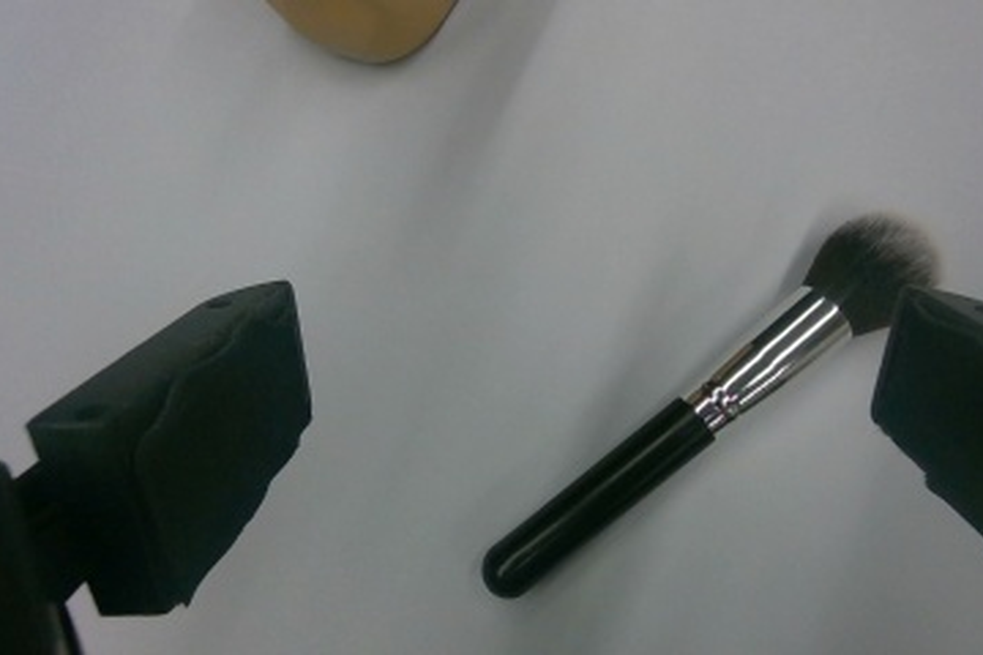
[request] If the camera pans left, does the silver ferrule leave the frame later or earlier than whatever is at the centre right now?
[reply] earlier
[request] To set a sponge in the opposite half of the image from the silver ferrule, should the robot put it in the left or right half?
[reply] left
